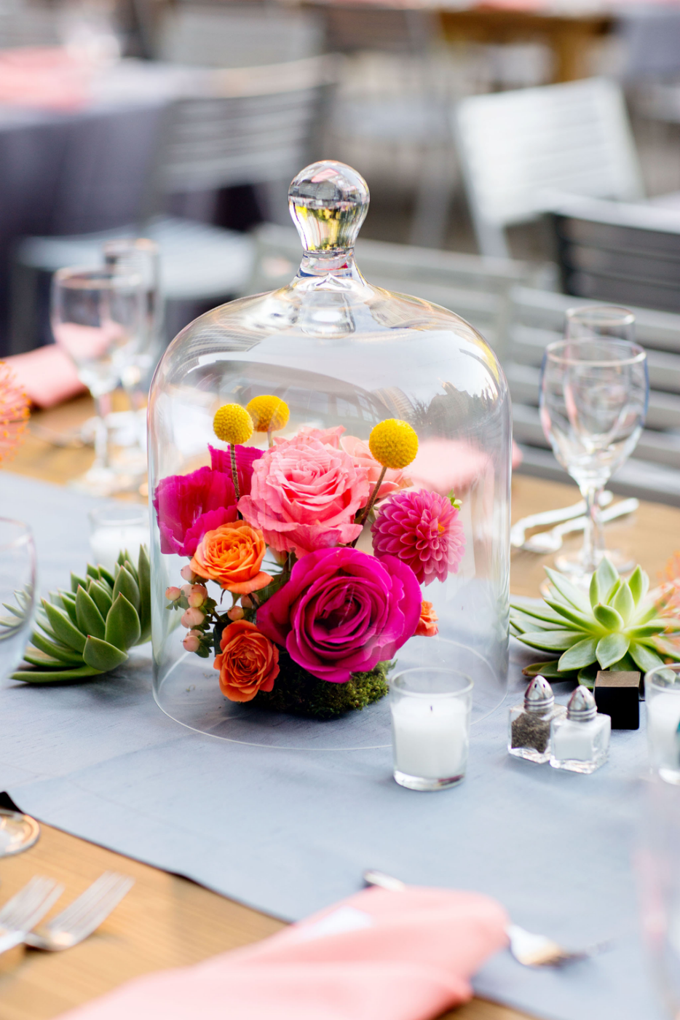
1. Let me know the depth of the glass cloche. [centimeters] Answer in a sentence.
The z-distance from the camera to the glass cloche is 97.4 cm.
2. Using depth, how far is the surface at (110, 481) from the glass cloche seen at (324, 500) in centimeters? Reply in plain English.
Straight-line distance, the surface at (110, 481) to the glass cloche seen at (324, 500): 48.6 cm.
3. checking depth order, the salt shaker seen at (534, 722) or the surface at (110, 481) nearer the camera? Answer in a sentence.
Of the salt shaker seen at (534, 722) and the surface at (110, 481), the camera is closer to the salt shaker seen at (534, 722).
4. Next, the distance between the flower arrangement seen at (303, 559) and the glass votive holder seen at (430, 726). [centimeters] Answer in a sentence.
The actual distance between the flower arrangement seen at (303, 559) and the glass votive holder seen at (430, 726) is close to 11.9 cm.
5. Tell me how far into the scene the glass votive holder seen at (430, 726) sits, measured from the camera. [centimeters] Answer in a sentence.
The glass votive holder seen at (430, 726) is at a depth of 92.8 cm.
6. Tell me the distance from the camera to the surface at (383, 568). [centimeters] Answer in a sentence.
From the viewpoint of this photo, the surface at (383, 568) is 97.1 cm away.
7. Distance of the flower arrangement seen at (303, 559) from the lens in centimeters? Answer in a sentence.
The distance from the camera to the flower arrangement seen at (303, 559) comes out to 97.6 cm.
